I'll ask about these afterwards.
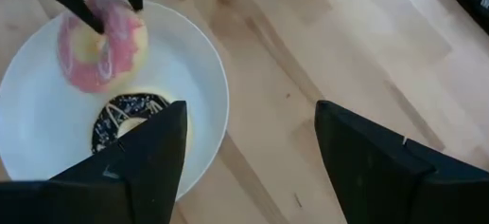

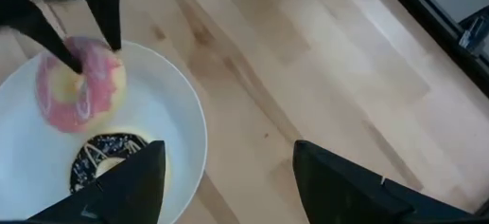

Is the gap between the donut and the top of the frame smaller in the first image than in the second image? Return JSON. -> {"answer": "yes"}
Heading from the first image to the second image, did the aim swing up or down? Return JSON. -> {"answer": "up"}
